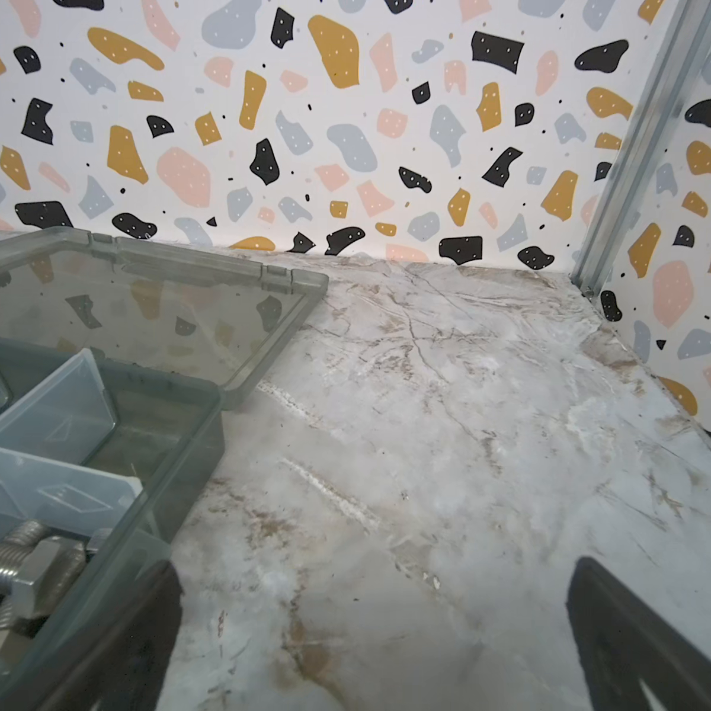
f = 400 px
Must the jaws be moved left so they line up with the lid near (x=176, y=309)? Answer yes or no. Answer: yes
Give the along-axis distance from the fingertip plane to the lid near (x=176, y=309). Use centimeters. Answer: around 26.8 centimeters
